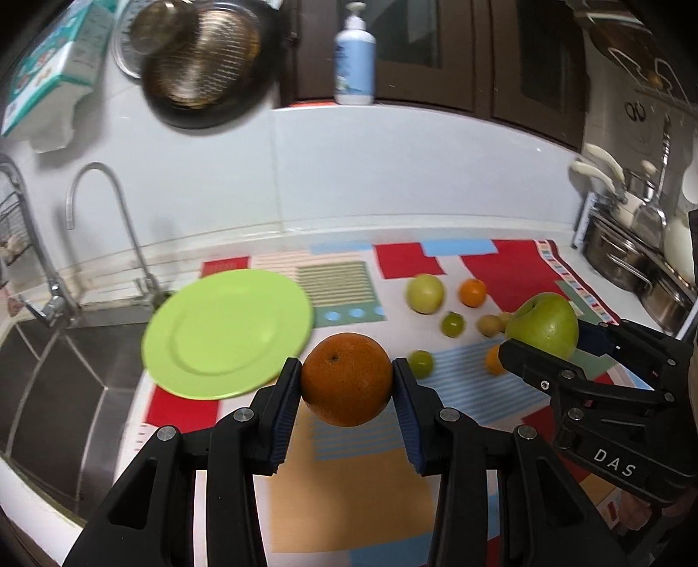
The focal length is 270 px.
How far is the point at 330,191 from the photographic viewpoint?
40.6cm

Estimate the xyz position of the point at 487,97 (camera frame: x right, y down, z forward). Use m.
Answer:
(0.284, -0.399, 0.370)

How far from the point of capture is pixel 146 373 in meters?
0.25

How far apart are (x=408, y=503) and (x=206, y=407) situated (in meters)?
0.20

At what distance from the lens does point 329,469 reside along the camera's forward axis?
186 millimetres

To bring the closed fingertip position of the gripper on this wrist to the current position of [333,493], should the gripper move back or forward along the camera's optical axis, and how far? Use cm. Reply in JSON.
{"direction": "forward", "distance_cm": 3.8}

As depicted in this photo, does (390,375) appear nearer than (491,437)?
No

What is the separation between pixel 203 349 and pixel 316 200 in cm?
28.2

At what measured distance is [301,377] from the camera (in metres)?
0.11

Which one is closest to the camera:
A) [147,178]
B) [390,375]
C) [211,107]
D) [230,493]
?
[230,493]

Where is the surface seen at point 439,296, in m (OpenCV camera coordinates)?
(0.114, 0.001, 0.313)

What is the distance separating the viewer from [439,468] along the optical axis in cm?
6.2

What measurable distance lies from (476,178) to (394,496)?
0.49 m

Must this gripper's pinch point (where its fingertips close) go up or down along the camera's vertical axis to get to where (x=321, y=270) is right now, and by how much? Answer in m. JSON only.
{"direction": "up", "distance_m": 0.075}

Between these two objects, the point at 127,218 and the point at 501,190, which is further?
the point at 501,190

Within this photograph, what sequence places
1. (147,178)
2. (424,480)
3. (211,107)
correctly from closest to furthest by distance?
(424,480), (211,107), (147,178)

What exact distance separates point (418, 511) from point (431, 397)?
0.15 m

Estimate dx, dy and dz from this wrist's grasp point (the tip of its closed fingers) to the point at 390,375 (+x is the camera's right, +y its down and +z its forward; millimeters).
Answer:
(18, -2, -25)

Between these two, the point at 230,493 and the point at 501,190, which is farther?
the point at 501,190

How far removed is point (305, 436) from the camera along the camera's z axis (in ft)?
0.69

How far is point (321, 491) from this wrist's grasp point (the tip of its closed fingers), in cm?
12.6

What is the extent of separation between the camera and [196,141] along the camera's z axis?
0.31 meters

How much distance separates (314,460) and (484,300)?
290 mm

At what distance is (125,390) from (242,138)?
0.39 m

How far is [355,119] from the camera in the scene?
1.108 ft

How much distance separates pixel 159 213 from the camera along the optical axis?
0.37 m

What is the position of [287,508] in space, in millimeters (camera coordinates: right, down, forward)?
(-45, 164, 156)
